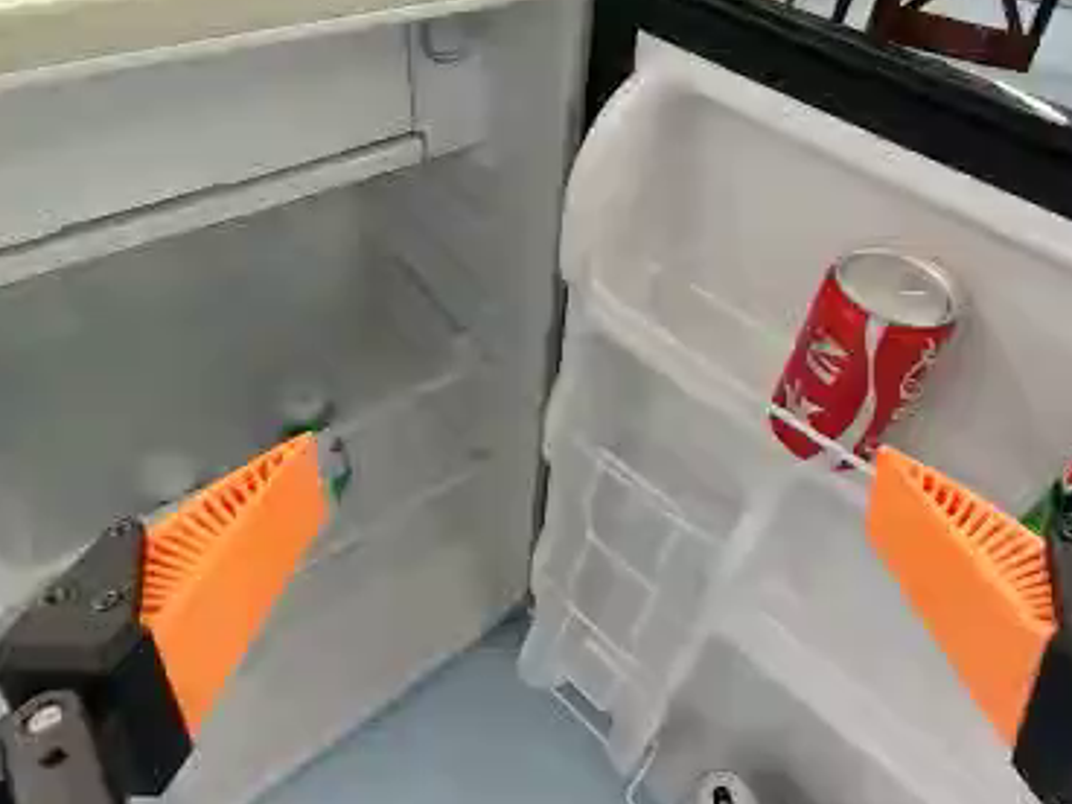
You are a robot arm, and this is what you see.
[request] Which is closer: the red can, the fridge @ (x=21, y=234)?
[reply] the red can
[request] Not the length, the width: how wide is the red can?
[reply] about 6 cm
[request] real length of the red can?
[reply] about 10 cm
